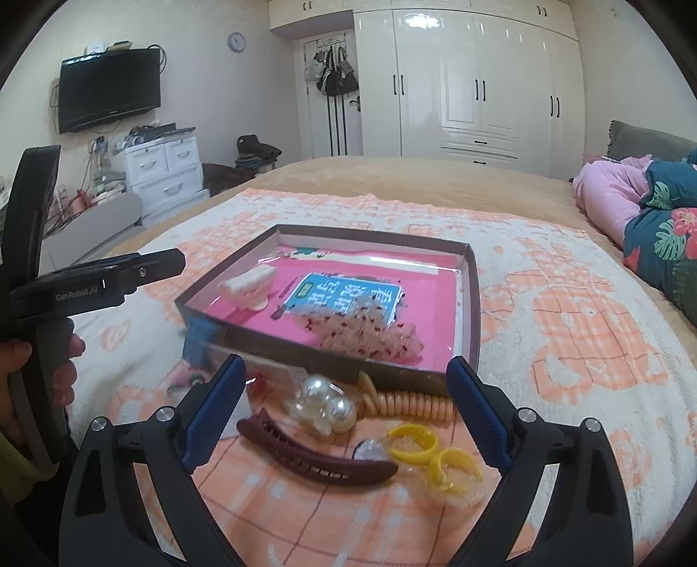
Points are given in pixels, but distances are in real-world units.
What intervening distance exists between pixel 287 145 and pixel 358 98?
103.3 centimetres

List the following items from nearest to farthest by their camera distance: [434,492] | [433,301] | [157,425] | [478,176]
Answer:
[157,425] < [434,492] < [433,301] < [478,176]

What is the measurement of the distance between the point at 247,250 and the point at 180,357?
189mm

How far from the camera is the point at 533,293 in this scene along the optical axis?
0.285 metres

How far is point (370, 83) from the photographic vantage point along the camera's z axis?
6.805 ft

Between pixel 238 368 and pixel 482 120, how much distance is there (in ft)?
9.085

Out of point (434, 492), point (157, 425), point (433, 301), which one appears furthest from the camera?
point (433, 301)

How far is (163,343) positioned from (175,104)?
207.7cm

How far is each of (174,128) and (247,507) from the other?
6.454 feet

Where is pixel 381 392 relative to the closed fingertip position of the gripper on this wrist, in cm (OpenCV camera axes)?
(2.5, 4.3, 6.0)

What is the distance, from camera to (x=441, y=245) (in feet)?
1.133

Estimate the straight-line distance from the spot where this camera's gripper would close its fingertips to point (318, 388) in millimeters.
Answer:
58

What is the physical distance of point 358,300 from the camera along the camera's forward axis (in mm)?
267

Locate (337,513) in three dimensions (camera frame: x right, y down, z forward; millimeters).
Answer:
(-5, 134, 116)

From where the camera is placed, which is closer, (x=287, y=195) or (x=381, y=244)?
(x=381, y=244)

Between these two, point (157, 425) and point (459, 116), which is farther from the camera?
point (459, 116)

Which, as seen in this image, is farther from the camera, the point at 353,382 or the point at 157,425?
the point at 353,382

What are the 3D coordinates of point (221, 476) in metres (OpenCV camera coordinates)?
(-0.084, 0.129, 0.133)

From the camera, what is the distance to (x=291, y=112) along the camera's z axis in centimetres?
279.2

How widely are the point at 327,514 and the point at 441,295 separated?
256mm

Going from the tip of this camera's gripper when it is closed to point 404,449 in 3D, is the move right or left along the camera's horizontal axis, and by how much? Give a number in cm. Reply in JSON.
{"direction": "right", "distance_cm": 3.9}

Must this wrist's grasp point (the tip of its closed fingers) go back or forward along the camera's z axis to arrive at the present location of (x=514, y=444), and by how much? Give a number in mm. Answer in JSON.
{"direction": "back", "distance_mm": 72}

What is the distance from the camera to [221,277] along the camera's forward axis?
1.063ft

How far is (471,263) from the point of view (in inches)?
11.70

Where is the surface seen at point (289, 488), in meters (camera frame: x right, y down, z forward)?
(-0.036, 0.127, 0.131)

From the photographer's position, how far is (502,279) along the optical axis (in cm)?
31.3

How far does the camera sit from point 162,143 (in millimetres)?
1122
